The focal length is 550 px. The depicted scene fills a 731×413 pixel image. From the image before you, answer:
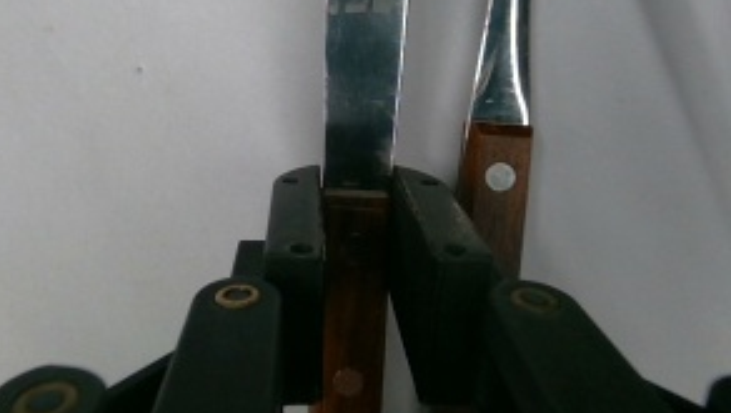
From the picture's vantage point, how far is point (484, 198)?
4.22 inches

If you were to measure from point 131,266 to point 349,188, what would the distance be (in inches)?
2.25

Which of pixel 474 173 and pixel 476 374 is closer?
pixel 476 374

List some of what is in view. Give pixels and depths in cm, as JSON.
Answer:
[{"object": "knife", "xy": [369, 31], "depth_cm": 8.5}]

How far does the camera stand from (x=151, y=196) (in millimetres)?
114

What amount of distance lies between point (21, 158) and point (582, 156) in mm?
120

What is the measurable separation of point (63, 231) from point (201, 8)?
0.058m

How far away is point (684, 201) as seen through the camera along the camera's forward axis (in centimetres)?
12.3

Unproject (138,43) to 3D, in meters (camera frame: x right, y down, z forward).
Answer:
(-0.048, -0.034, 0.107)

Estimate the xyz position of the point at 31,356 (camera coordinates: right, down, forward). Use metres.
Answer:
(-0.077, 0.035, 0.119)

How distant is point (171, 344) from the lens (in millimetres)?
121

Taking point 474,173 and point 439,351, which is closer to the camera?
point 439,351

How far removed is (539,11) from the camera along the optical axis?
113mm

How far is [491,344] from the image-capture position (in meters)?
0.070

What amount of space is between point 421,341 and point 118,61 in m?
0.083

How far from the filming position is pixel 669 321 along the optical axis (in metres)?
0.129

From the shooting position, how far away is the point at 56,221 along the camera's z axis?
113 millimetres
